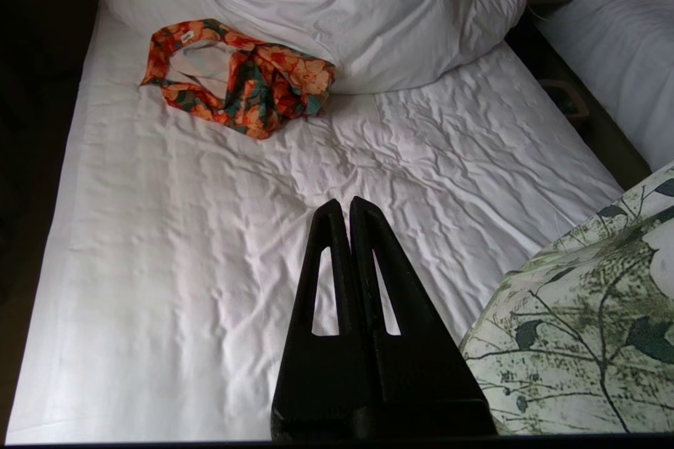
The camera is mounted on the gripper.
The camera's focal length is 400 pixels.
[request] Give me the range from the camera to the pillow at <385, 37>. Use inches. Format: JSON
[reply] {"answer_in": 35.9}
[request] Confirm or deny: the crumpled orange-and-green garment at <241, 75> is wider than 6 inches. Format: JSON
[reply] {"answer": true}
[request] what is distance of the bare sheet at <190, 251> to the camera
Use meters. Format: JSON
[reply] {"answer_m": 0.714}
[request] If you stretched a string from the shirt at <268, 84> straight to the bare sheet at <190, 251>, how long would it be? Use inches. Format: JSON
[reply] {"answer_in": 15.5}
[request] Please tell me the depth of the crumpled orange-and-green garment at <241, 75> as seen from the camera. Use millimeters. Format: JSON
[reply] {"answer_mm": 855}
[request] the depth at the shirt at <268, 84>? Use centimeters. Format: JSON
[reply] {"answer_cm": 85.3}
